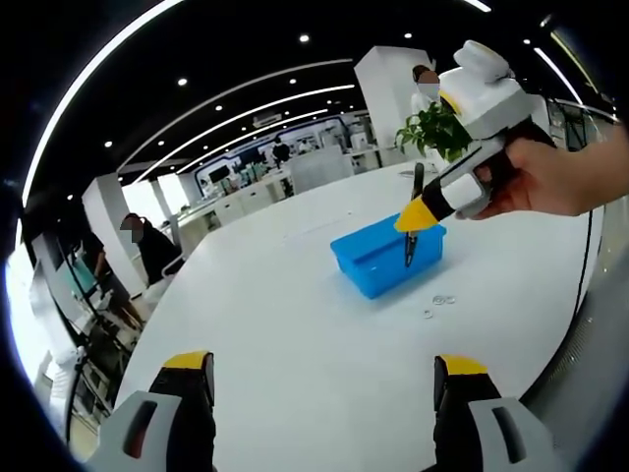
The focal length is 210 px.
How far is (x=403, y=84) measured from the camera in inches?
81.17

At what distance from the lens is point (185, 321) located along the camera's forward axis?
38.5 centimetres

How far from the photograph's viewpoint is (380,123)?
296.7cm

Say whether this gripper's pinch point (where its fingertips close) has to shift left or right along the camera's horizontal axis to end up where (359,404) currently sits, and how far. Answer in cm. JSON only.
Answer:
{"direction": "right", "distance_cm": 3.1}

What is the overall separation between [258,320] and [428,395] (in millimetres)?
283

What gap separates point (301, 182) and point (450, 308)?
1.634 meters

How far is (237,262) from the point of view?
56.8 centimetres

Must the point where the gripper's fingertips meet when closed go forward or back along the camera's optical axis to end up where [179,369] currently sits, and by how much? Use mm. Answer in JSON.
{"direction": "back", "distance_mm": 49}

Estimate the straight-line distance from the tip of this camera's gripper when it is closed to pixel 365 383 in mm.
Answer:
118

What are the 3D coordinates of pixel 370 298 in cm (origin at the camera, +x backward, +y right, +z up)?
(-29.6, 6.5, -6.4)

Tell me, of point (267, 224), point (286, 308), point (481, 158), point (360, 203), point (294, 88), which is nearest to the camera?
point (481, 158)

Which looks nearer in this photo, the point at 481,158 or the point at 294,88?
the point at 481,158

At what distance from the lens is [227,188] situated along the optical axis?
447.3 cm

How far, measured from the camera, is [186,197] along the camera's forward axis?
461.0 centimetres

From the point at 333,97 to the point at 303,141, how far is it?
58.77 inches

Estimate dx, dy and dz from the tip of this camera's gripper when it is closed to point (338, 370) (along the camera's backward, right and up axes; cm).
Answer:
(-10.1, 1.1, -7.6)

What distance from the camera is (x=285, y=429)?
0.162 m

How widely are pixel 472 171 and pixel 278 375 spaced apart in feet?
0.973

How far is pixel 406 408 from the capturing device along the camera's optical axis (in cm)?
15.1

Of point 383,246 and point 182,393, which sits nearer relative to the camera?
point 182,393

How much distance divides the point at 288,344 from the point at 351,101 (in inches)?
237.79

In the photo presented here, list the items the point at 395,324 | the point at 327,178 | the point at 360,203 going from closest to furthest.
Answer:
the point at 395,324 → the point at 360,203 → the point at 327,178

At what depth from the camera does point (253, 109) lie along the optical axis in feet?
11.523

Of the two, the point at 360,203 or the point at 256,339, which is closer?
the point at 256,339

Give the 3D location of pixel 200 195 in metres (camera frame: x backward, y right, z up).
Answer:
(-4.793, -3.471, 1.654)

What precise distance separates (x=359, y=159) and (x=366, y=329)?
4.226 meters

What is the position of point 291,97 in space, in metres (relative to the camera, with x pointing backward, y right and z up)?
(-3.579, -0.766, 3.477)
